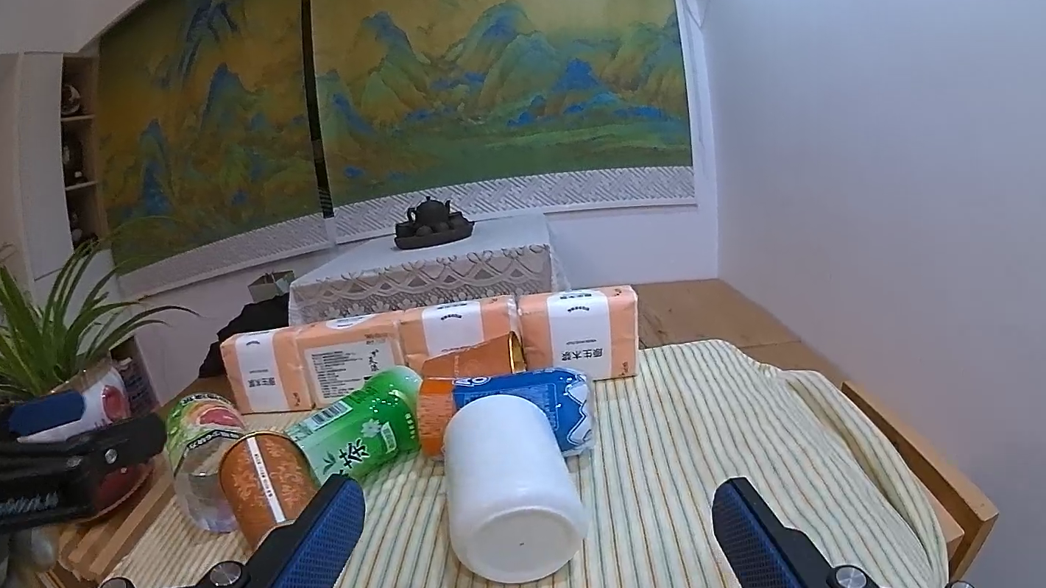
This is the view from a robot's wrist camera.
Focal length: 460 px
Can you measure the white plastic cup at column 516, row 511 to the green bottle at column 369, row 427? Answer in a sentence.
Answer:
In the real scene, the white plastic cup at column 516, row 511 and the green bottle at column 369, row 427 are separated by 0.16 metres, point to point.
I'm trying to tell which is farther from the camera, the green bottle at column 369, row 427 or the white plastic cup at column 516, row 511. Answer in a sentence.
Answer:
Seen from the camera, of the green bottle at column 369, row 427 and the white plastic cup at column 516, row 511 the further one is the green bottle.
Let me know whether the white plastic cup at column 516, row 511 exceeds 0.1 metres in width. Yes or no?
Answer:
no
